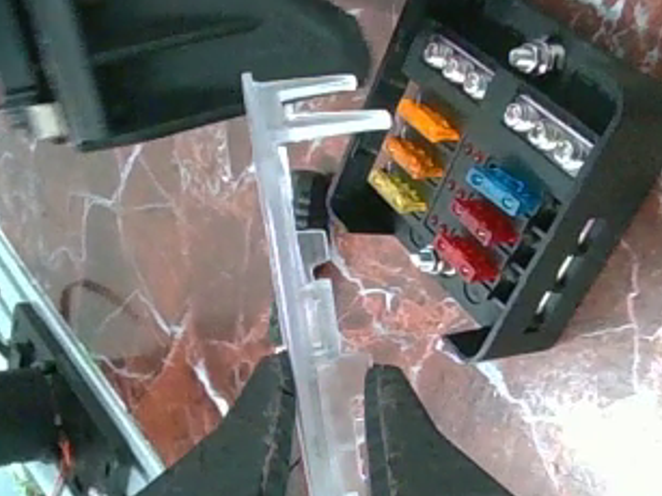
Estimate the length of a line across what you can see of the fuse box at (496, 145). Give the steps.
Real size ≈ 8.0 cm
Endpoints: (423, 268), (566, 30)
Apparent size = √((566 − 423)² + (268 − 30)²) = 278 px
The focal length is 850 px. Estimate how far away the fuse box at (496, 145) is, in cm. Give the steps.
Distance from the camera = focal length × real size ÷ apparent size = 850 × 8.0 ÷ 278 = 24.5 cm
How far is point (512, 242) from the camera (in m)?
0.235
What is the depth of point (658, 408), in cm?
22.9
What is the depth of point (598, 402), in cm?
24.4
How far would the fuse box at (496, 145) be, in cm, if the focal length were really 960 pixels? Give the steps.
Distance from the camera = focal length × real size ÷ apparent size = 960 × 8.0 ÷ 278 = 27.6 cm
